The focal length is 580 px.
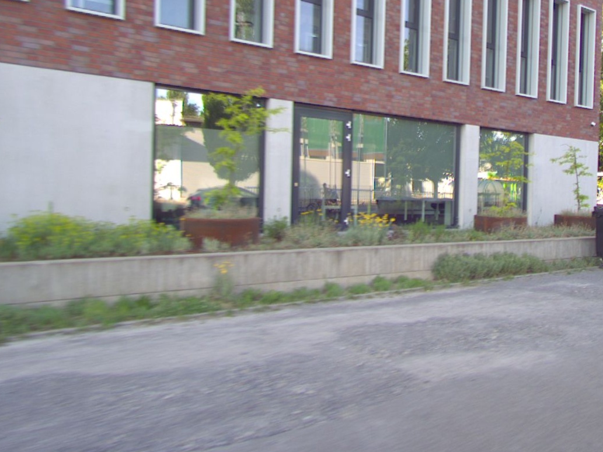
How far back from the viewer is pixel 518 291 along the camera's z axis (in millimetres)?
8407

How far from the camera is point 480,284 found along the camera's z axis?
924 centimetres

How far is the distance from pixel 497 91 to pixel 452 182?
2.68 metres

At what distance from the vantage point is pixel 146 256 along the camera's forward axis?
7610mm

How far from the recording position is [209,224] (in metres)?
8.79

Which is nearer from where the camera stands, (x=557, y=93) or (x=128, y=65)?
(x=128, y=65)

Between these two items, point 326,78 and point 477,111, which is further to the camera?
point 477,111

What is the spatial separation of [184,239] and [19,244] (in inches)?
74.8

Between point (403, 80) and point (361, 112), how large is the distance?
138 centimetres

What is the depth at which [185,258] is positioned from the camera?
25.6 feet

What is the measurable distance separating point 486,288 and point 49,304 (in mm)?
5919

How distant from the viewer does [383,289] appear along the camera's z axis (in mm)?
8611

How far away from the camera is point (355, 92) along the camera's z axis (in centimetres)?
1238

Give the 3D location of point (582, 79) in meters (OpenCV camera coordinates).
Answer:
(8.71, -4.37, 16.79)

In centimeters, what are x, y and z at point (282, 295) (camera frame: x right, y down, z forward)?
(-22, 90, 800)

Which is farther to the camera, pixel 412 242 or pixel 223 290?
pixel 412 242

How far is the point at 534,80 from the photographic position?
15261 millimetres

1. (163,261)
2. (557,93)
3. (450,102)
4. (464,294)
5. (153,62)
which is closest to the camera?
(163,261)

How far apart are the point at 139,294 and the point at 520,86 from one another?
11984mm

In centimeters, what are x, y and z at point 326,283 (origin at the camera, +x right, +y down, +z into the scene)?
(40, 83, 878)

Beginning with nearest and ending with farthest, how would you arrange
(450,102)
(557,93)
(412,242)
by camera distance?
(412,242)
(450,102)
(557,93)

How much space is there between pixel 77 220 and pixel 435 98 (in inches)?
334

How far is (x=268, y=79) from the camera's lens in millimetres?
11457
